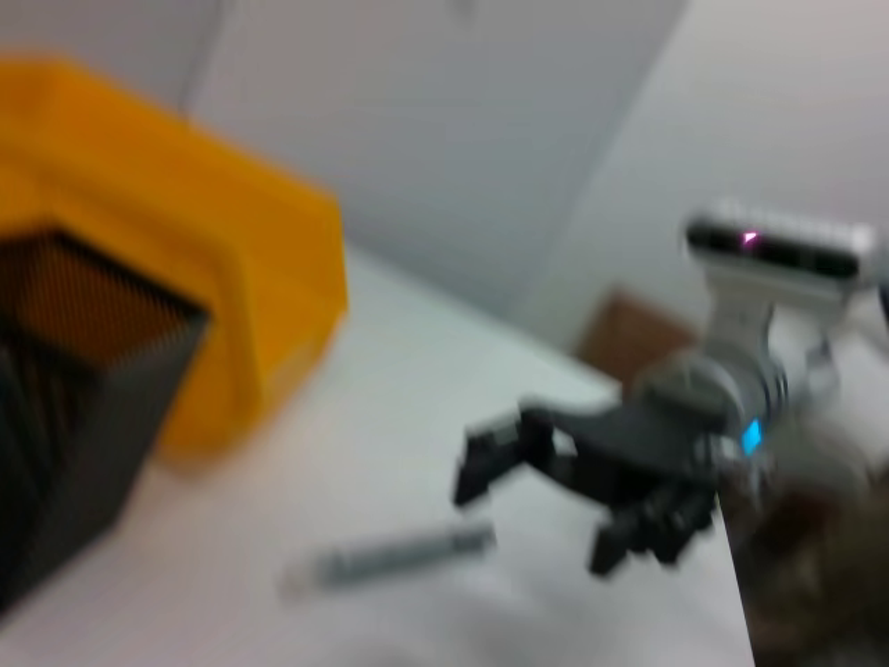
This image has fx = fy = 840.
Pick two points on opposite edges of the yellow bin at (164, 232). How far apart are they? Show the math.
Physical size ≈ 22.4 cm
Edge pixels: (50, 59), (293, 387)
Size in pixels = √((293 - 50)² + (387 - 59)²) = 408 px
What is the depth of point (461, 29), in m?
0.819
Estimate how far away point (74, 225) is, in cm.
36.4
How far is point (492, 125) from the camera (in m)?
0.855
